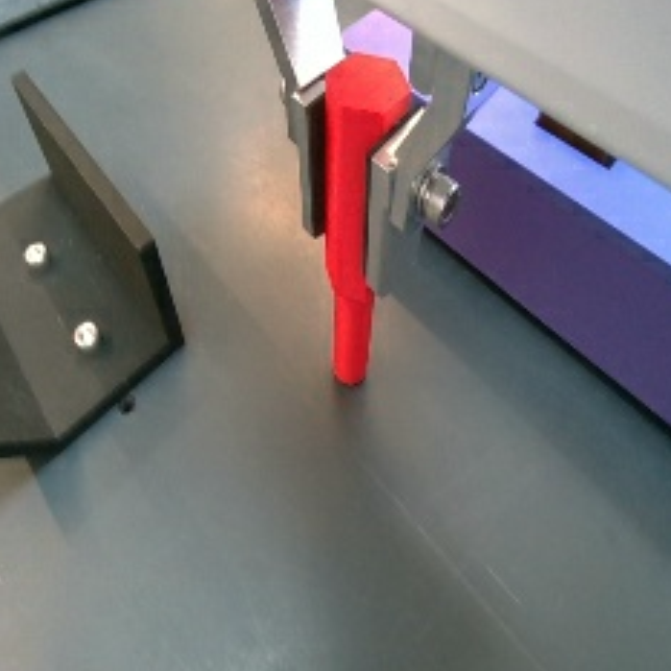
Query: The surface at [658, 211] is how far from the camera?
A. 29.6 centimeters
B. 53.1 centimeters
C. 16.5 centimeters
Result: C.
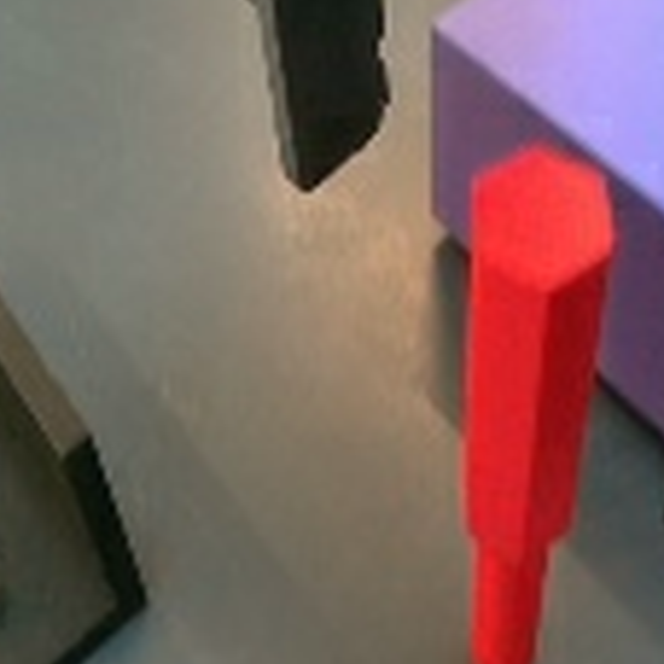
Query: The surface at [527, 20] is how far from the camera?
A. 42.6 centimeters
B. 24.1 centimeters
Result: B.
